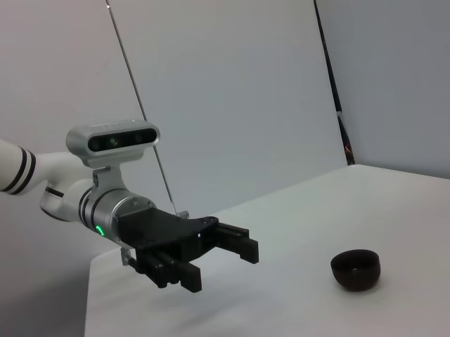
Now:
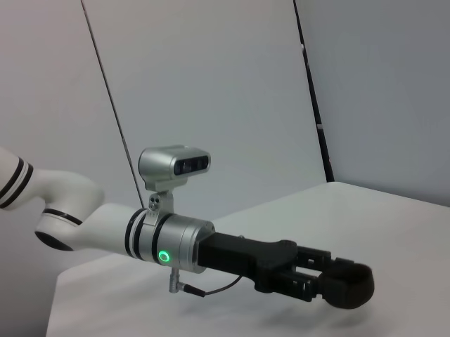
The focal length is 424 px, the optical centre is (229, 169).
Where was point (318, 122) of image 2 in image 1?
[338, 109]
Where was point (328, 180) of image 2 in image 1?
[348, 164]
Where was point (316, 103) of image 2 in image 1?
[337, 88]
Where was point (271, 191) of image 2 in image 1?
[295, 176]
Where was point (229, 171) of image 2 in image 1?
[253, 158]
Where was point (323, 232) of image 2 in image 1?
[350, 212]
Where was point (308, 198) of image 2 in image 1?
[332, 182]
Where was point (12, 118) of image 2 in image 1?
[46, 112]
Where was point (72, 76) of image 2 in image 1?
[101, 70]
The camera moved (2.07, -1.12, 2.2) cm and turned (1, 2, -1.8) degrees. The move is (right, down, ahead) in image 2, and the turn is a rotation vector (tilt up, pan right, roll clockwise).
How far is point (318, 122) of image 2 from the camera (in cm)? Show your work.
Match in image 1: (338, 109)
Lens distortion: small
With the camera's turn undone = (338, 109) rotated by (-1, -2, 1.8) degrees = (324, 120)
Parallax in x = 324 - 318 = 6 px, too small to triangulate
Depth by eye ≈ 92.5 cm
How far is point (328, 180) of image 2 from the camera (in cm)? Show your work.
Match in image 1: (348, 164)
Lens distortion: small
With the camera's turn undone = (348, 164) rotated by (-1, -2, 1.8) degrees = (332, 175)
Parallax in y = 175 - 180 = -5 px, too small to triangulate
Depth by eye ≈ 95.5 cm
